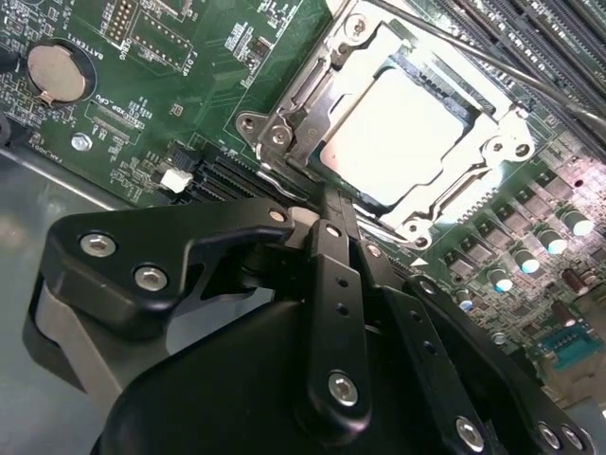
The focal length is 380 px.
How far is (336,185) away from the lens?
6.22 inches

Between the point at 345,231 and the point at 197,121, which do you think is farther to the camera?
the point at 197,121

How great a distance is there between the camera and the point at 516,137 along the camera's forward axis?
14.4 centimetres

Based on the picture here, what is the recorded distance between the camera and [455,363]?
0.324 feet

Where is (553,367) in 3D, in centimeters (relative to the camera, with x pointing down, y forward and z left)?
(8.0, 20.8, -14.1)

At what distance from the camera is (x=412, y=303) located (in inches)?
3.88

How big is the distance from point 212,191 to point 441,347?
0.373ft

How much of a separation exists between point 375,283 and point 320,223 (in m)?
0.027

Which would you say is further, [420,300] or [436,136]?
[436,136]

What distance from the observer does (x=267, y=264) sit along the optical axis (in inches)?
4.31

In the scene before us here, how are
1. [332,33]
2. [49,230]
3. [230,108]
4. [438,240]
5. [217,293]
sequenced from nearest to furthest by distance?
[49,230] → [217,293] → [332,33] → [230,108] → [438,240]

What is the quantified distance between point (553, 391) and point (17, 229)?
28.0 cm

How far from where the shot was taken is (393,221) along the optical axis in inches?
6.45

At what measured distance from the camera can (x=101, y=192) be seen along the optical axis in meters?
0.166

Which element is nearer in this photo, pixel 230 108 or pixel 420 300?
pixel 420 300

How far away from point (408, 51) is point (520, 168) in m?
0.071

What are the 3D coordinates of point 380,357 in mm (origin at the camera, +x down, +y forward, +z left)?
(30, 83, -18)

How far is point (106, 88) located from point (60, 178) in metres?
0.046

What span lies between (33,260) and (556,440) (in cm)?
21.8

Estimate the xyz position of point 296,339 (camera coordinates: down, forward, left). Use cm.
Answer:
(2.3, 7.7, 0.1)

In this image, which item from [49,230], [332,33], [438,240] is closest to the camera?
[49,230]

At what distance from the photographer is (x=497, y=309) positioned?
19.9 centimetres

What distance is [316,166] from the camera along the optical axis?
153 mm
